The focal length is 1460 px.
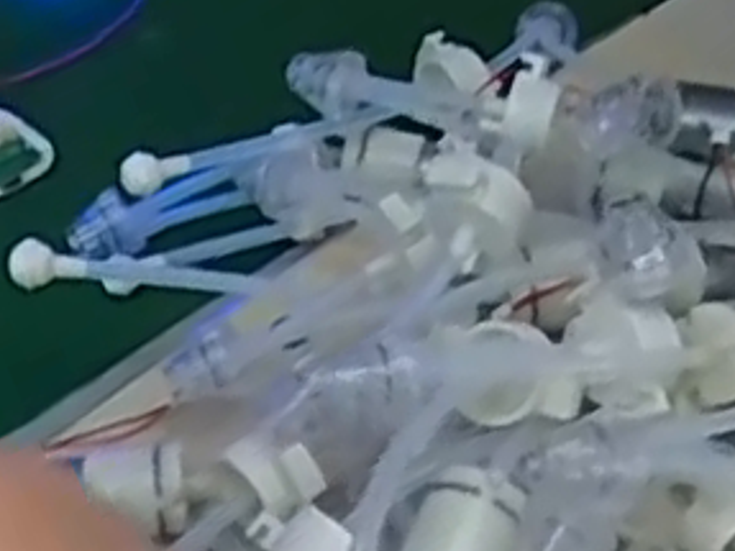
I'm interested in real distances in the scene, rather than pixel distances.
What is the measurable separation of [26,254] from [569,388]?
0.17 metres

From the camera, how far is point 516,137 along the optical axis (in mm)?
475

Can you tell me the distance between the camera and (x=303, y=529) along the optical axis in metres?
0.37

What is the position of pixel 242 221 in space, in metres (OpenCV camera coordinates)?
(-0.044, -0.019, 0.520)

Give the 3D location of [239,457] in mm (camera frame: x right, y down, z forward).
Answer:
(-34, 49, 400)

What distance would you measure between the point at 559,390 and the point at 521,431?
15 mm

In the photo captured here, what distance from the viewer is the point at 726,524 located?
0.37m

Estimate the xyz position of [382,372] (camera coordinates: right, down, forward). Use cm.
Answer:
(0.4, 2.3, 35.4)

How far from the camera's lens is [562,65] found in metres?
0.55

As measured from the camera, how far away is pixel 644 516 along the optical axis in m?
0.40

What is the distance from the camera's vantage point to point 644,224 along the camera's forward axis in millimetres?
367

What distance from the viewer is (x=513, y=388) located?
1.255 ft

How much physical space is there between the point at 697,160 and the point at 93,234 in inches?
8.49

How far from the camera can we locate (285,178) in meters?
0.51

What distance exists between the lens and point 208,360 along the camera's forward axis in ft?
1.46

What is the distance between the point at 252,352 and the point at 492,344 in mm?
90
